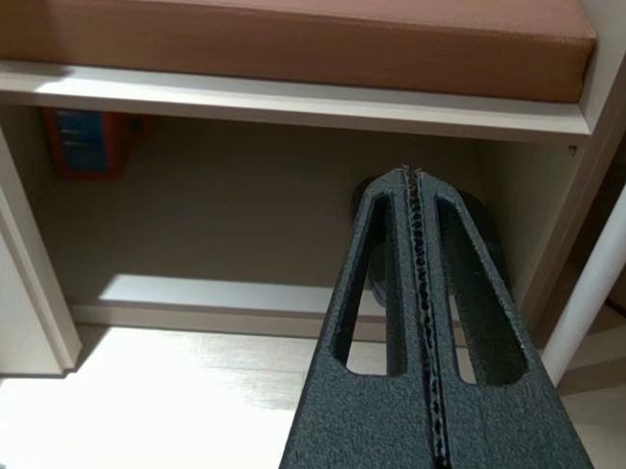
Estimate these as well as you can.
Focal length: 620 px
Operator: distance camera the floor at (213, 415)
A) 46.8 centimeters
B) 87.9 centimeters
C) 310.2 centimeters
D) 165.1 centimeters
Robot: B
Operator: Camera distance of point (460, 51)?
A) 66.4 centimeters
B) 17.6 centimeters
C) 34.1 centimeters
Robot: A
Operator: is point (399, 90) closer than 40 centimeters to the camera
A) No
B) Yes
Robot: A
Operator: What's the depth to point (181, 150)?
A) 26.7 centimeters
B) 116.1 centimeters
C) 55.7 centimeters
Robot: B
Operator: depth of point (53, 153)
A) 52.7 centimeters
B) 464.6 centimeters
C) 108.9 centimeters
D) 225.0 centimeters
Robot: C
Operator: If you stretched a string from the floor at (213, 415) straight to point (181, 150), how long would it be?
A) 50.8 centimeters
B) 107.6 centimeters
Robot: A
